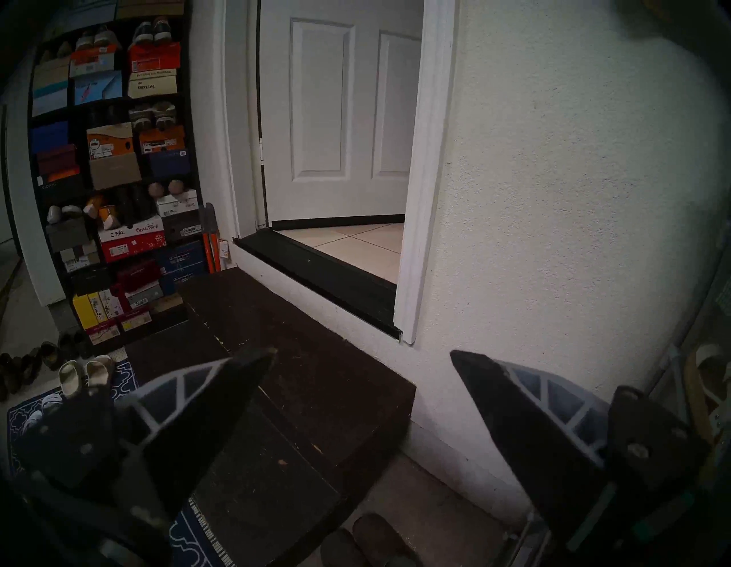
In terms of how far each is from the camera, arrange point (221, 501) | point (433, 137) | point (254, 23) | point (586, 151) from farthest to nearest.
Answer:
point (254, 23) → point (221, 501) → point (433, 137) → point (586, 151)

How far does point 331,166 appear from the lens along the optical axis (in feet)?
3.725

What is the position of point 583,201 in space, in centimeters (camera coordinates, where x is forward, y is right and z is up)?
(32.8, 28.9, 10.6)

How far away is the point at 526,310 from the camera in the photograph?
0.434 metres

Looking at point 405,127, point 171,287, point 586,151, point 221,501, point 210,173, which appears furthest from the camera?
point 171,287

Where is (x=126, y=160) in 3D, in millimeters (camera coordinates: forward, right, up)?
(947, -954, 488)

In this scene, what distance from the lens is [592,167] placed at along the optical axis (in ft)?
1.005

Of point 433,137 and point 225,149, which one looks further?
point 225,149

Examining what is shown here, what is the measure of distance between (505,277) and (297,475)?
2.106 feet

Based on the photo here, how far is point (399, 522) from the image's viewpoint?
2.206ft

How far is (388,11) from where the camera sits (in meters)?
0.929

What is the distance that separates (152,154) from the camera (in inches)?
40.27

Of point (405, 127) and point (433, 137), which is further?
point (405, 127)

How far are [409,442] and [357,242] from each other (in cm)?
72.3

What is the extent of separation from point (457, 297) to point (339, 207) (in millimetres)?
840

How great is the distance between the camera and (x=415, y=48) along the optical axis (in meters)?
1.041

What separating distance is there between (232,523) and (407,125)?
147.8 centimetres

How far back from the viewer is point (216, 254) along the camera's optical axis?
4.180 feet

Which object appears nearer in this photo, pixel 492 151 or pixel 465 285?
pixel 492 151

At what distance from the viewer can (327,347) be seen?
78.0 centimetres

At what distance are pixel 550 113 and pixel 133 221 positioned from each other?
1.419 metres

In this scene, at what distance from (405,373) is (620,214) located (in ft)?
1.798

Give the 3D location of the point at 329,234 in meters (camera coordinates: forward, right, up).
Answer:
(1.171, -0.144, 0.200)
